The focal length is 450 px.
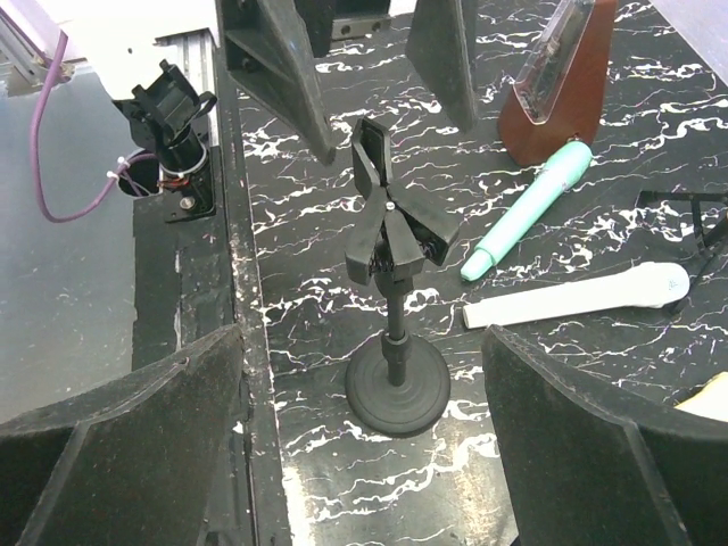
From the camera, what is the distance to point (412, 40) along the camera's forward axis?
25.0 centimetres

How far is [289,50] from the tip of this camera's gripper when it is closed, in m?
0.127

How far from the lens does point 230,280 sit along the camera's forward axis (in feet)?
1.798

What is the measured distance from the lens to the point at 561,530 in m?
0.090

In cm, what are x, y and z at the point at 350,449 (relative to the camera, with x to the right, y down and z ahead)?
(-1.4, 17.1, 44.1)

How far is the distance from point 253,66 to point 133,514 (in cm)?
20.6

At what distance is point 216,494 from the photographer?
43.4 cm

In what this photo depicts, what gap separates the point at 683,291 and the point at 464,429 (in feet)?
0.884

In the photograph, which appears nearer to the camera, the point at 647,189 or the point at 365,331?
the point at 365,331

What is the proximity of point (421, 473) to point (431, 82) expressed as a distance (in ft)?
1.141

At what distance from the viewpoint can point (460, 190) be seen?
583 millimetres

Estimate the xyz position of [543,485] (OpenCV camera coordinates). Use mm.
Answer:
(40, 47, 99)

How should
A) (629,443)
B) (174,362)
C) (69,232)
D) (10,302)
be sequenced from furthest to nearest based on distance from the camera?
(69,232) > (10,302) > (174,362) > (629,443)

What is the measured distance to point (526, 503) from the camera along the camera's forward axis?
0.109m

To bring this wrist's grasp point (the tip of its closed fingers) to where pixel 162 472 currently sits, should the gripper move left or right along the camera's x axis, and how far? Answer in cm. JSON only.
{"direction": "left", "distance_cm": 4.1}

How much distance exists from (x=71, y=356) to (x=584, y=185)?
661 millimetres

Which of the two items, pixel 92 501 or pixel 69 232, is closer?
pixel 92 501

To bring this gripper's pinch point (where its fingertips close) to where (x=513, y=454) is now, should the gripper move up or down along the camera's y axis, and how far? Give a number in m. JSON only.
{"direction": "down", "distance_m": 0.027}

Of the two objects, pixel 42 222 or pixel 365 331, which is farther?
pixel 42 222

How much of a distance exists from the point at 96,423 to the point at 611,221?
59.5cm

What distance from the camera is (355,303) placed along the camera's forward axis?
51.7 cm

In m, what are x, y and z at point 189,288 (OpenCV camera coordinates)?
(-0.214, 0.013, 0.543)

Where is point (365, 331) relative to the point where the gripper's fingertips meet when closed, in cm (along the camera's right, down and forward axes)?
(0.3, 4.1, 35.1)

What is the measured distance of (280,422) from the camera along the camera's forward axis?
1.507 ft

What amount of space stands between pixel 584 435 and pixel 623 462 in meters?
0.012

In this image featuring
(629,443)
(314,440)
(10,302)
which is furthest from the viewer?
(10,302)

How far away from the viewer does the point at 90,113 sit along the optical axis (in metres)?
0.710
